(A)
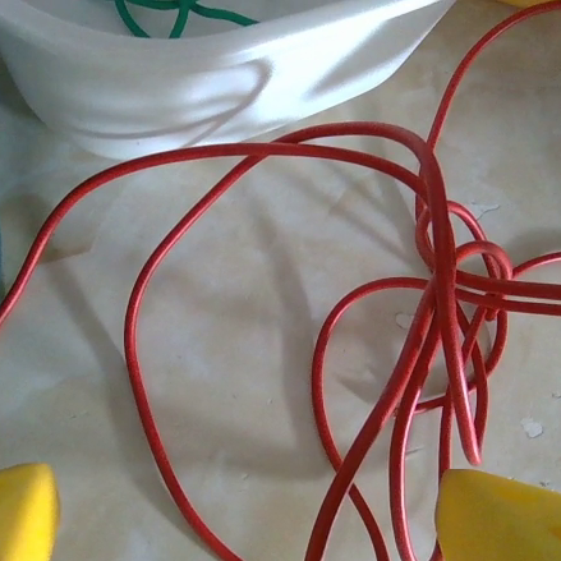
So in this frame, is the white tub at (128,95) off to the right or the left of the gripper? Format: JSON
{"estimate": "left"}
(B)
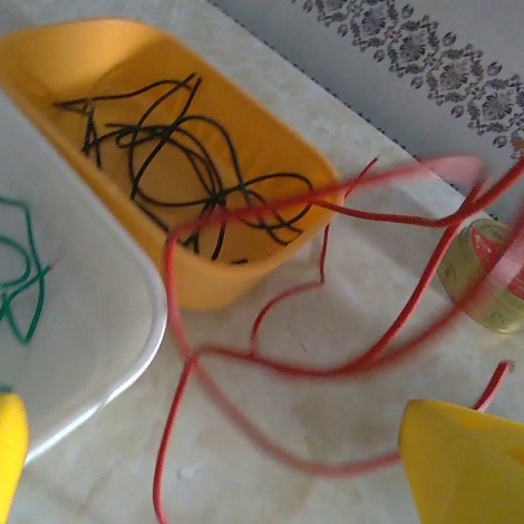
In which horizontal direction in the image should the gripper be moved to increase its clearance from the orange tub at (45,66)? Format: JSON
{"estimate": "right"}
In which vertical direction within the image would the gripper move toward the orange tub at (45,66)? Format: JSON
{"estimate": "up"}
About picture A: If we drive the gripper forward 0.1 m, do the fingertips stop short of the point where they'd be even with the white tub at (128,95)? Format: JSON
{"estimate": false}
